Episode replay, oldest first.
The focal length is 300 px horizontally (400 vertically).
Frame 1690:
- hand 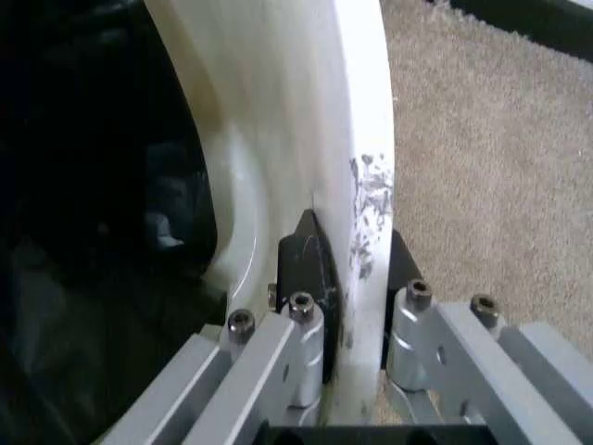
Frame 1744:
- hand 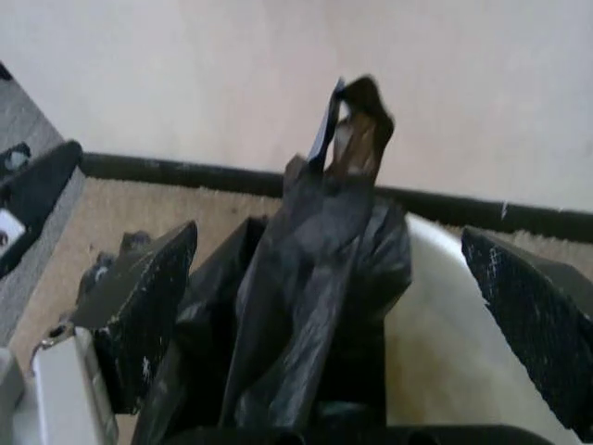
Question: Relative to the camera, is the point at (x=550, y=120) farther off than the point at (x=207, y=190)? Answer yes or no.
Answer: no

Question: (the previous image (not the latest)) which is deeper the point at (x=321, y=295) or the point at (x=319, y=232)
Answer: the point at (x=319, y=232)

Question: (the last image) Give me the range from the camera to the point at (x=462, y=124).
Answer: 38.1 centimetres

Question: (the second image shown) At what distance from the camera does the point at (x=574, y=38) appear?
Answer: 28.8 centimetres

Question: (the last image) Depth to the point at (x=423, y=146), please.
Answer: 41.8 centimetres

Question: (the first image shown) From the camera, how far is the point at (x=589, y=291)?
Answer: 36.3 centimetres

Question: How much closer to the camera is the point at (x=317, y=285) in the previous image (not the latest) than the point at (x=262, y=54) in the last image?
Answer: 27.6 centimetres

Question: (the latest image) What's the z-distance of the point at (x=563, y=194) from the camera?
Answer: 42.1 centimetres

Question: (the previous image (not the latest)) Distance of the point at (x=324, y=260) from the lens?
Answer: 10.4 centimetres

